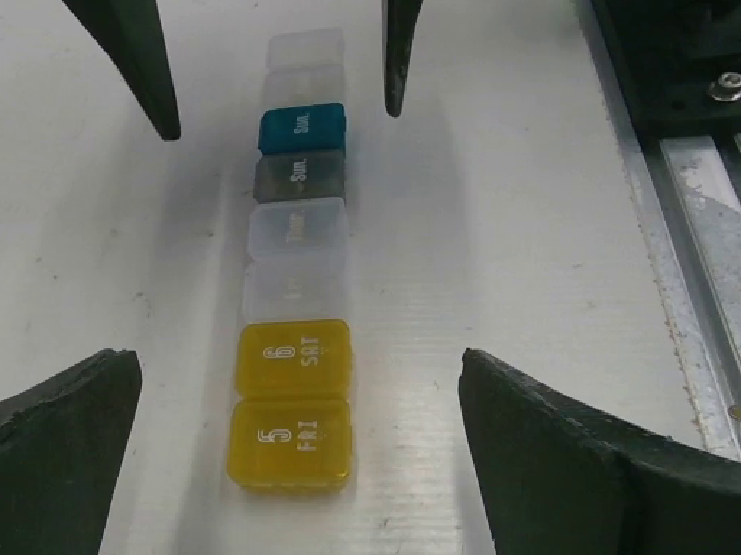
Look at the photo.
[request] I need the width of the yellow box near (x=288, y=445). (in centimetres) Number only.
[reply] 2.8
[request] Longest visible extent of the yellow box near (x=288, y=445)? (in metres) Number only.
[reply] 0.040
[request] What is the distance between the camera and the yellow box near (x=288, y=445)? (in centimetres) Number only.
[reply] 18.4
